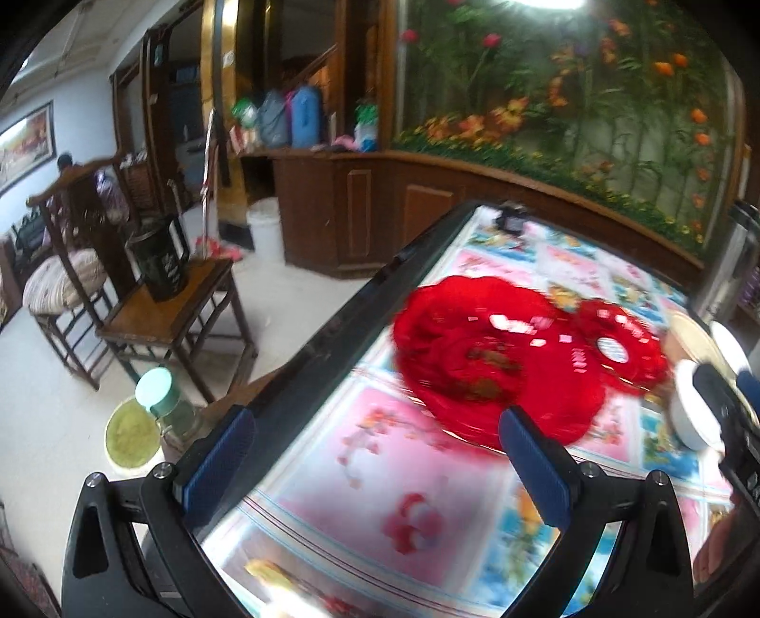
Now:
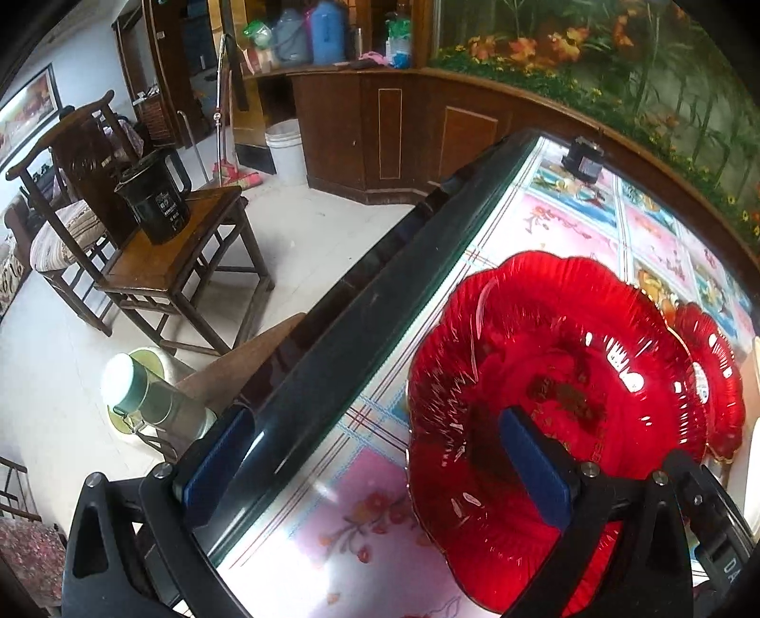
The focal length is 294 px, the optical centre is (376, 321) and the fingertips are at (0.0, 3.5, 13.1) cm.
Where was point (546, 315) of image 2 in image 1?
[472, 314]
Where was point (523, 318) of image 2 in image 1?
[455, 316]
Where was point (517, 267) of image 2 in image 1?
[447, 286]
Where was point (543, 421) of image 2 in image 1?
[477, 371]
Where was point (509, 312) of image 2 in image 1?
[445, 313]
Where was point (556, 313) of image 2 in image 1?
[476, 314]
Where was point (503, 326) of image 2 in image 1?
[440, 324]
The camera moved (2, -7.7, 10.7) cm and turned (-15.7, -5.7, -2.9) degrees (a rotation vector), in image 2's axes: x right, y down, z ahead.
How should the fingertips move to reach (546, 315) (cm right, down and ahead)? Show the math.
Match in image 1: (472, 314)
Lens distortion: significant, but it mostly cancels in the depth
Corrected for the turn = (472, 314) rotated by (15.7, 5.7, 2.9) degrees = (513, 235)
Shift in y = 235 - 315 = -80 px
Pixels from centre = 235 - 321 = -86 px
Depth = (focal length · move down - pixels from centre · move ahead) / shift = (294 · (-7.7) - (-86) · 10.7) / (-80) = (-2263.8 - (-920.2)) / (-80) = -1343.6 / (-80) = 16.8 cm
Right of the camera ≈ 11.1 cm
Down from the camera ≈ -0.4 cm
Offset = (right, down, depth) - fingertips = (11.1, -0.4, 16.8) - (0.0, 3.5, 13.1) = (11.1, -3.9, 3.7) cm
Between the fingers? no
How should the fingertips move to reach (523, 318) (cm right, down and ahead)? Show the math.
Match in image 1: (455, 316)
Lens distortion: small
Corrected for the turn = (455, 316) rotated by (15.7, 5.7, 2.9) degrees = (494, 237)
Shift in y = 237 - 318 = -81 px
Pixels from centre = 237 - 321 = -84 px
Depth = (focal length · move down - pixels from centre · move ahead) / shift = (294 · (-7.7) - (-84) · 10.7) / (-81) = (-2263.8 - (-898.8)) / (-81) = -1365 / (-81) = 16.9 cm
Right of the camera ≈ 9.3 cm
Down from the camera ≈ -0.2 cm
Offset = (right, down, depth) - fingertips = (9.3, -0.2, 16.9) - (0.0, 3.5, 13.1) = (9.3, -3.7, 3.8) cm
Between the fingers? no
